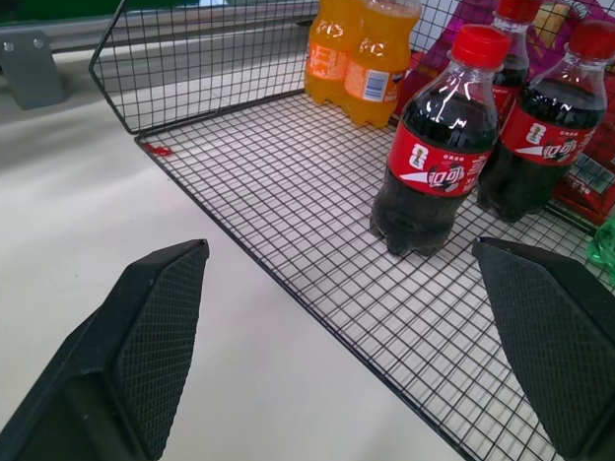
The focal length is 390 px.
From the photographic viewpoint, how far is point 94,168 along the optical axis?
12.66 inches

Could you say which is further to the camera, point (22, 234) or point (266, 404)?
point (22, 234)

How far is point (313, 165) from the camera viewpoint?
1.213 feet

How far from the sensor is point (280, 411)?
7.85 inches

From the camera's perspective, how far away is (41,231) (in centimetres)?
26.4

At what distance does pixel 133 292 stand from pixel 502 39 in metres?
0.225

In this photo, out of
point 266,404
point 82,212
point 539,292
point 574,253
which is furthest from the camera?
point 574,253

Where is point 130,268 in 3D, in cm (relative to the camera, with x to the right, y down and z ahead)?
(-3.4, 0.7, 7.4)

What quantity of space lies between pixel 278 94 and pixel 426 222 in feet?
0.906

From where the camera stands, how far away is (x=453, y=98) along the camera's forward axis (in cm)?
22.7

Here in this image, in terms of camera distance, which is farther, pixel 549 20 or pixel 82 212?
pixel 549 20

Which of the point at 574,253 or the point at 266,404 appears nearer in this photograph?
the point at 266,404

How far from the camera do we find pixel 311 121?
1.414 feet

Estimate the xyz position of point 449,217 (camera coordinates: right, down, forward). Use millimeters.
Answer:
(99, -9, 271)

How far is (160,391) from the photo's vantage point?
70mm

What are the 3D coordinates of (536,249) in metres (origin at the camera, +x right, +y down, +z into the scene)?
(0.049, 0.004, 0.084)

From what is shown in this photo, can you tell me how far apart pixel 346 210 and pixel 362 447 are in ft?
0.607

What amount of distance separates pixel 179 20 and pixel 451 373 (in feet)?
1.440

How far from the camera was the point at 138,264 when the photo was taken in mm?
75

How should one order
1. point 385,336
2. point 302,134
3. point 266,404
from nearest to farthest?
point 266,404 < point 385,336 < point 302,134

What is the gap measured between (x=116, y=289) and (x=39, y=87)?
15.84 inches

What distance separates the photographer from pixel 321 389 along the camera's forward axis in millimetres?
212

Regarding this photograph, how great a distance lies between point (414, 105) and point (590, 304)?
199 mm
